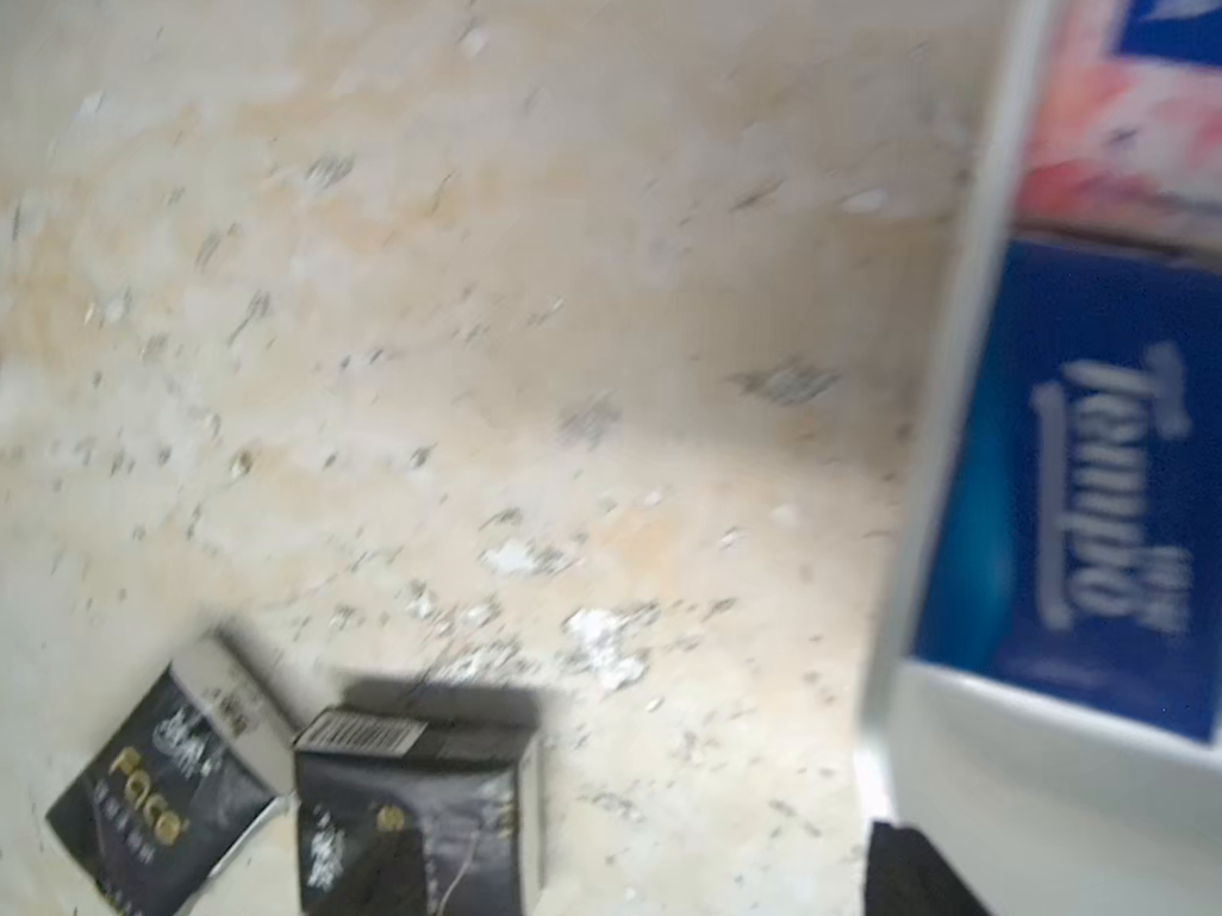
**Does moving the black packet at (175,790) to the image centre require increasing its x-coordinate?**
Yes.

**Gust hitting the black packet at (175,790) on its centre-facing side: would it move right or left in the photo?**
Left.

